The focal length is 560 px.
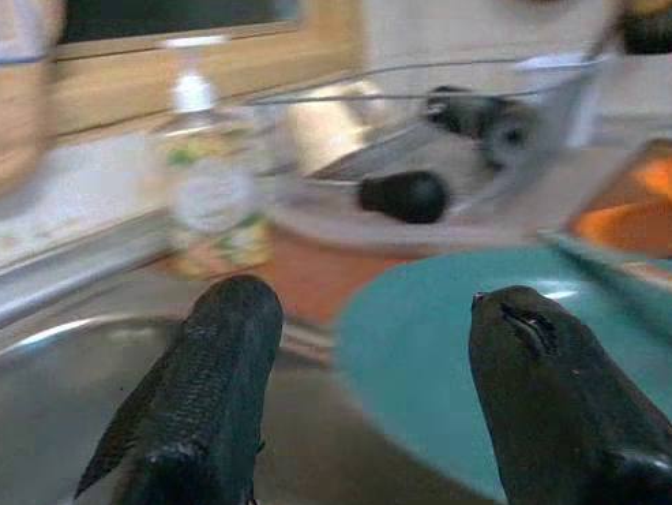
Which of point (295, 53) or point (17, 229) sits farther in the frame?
point (295, 53)

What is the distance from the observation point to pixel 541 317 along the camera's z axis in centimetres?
8.2

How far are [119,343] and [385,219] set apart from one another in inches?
8.98

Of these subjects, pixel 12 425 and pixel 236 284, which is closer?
pixel 236 284

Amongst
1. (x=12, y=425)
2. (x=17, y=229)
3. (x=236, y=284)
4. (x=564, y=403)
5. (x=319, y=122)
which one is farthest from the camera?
(x=319, y=122)

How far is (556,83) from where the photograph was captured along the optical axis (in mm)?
612

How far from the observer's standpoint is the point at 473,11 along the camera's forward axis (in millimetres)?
826

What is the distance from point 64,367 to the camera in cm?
37.6

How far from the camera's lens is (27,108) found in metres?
0.417

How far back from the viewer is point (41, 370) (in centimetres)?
36.7

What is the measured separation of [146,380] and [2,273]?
1.394 ft

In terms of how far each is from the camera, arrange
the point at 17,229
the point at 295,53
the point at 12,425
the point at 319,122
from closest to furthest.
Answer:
the point at 12,425 → the point at 17,229 → the point at 319,122 → the point at 295,53

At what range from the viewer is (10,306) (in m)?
0.403

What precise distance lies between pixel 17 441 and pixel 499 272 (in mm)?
334

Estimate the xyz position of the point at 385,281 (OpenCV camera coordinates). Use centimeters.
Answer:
(2.7, 1.7, 31.0)

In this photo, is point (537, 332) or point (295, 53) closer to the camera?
point (537, 332)

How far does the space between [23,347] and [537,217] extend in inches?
15.99

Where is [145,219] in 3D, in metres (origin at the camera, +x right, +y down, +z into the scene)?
(-0.179, -0.031, 0.513)

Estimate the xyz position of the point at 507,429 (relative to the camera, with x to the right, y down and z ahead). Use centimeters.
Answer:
(2.6, 2.7, 8.5)

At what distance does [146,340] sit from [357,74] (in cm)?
51.0

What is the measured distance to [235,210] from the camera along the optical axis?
43.6 cm

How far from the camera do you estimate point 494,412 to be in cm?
9.1

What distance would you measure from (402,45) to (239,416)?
0.845 m
